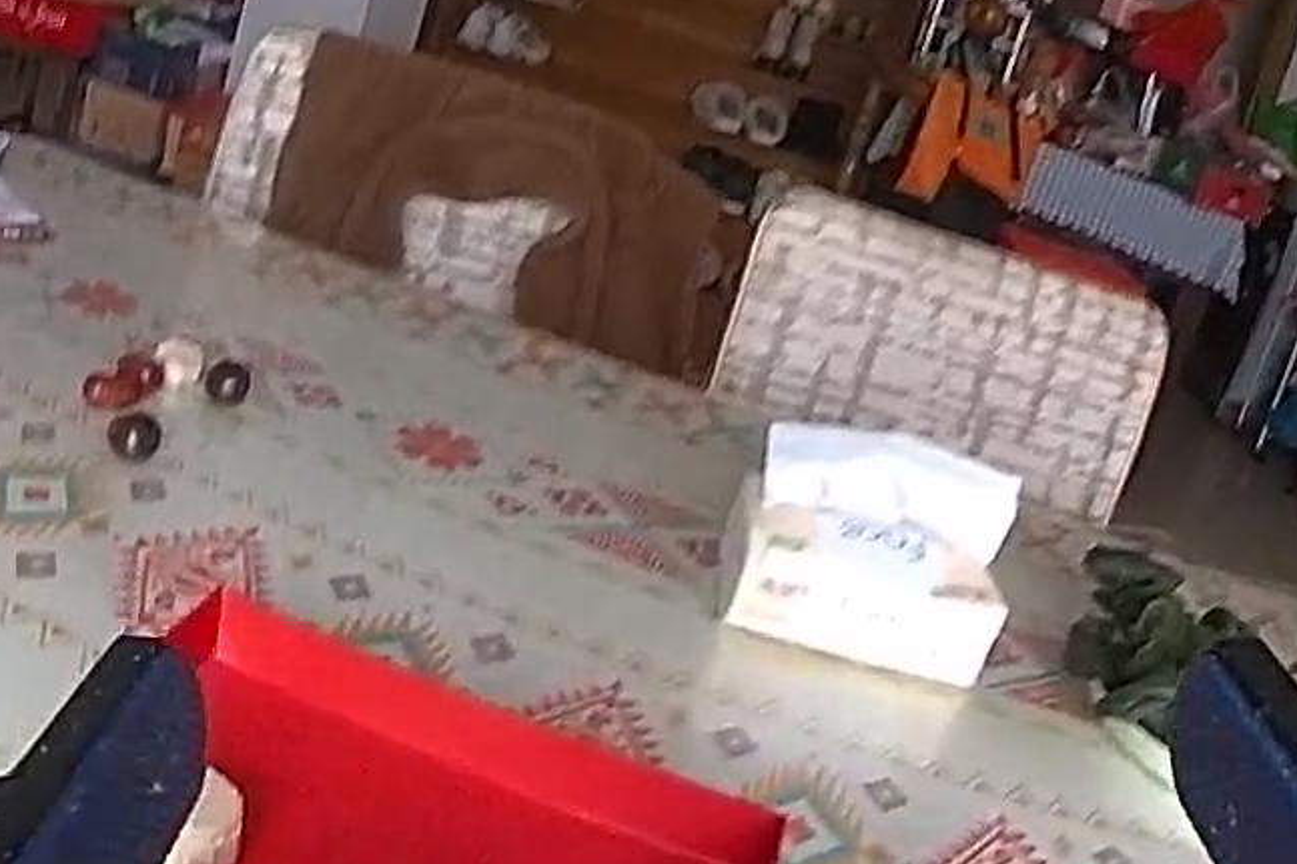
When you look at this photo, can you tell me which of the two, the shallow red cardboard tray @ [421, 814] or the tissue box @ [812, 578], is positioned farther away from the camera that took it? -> The tissue box.
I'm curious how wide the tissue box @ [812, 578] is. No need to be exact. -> 0.07 meters.
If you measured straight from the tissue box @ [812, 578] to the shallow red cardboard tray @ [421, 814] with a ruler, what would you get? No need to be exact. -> 0.24 meters.
